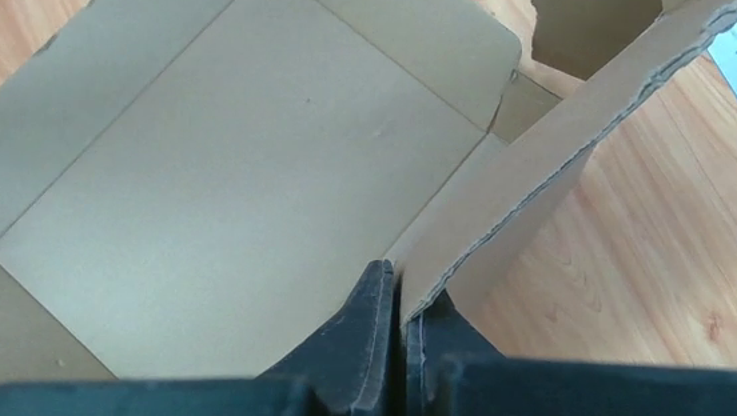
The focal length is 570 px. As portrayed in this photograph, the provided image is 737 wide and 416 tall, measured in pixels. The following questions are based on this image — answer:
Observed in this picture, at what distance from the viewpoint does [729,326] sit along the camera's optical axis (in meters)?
0.32

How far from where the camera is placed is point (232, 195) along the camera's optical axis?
350 millimetres

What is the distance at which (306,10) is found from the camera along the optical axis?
1.219 feet

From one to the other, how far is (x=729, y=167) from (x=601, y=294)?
0.11m

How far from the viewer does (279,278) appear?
1.114 ft

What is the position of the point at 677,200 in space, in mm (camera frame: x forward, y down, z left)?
(335, -4, -186)

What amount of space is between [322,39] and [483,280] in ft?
0.60

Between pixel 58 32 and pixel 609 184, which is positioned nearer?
pixel 609 184

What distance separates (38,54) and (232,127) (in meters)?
0.14

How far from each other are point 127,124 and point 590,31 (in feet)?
0.90

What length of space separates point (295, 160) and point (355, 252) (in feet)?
0.22

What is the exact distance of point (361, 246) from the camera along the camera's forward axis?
0.34 m

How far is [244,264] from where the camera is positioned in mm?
342

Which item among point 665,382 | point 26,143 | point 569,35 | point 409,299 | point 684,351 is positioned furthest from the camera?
point 26,143

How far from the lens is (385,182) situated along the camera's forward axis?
34.7cm

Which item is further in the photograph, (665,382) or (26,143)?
(26,143)

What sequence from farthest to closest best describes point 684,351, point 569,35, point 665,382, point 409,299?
point 684,351, point 569,35, point 409,299, point 665,382

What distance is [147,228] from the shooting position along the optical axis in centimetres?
34.9

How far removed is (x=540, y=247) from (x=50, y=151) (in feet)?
1.00

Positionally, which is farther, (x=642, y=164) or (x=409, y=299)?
(x=642, y=164)

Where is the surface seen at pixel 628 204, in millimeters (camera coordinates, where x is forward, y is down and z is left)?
(336, -2, -156)

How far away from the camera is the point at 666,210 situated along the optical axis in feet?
1.10

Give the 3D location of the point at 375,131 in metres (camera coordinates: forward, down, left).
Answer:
(0.353, -0.047, -0.005)
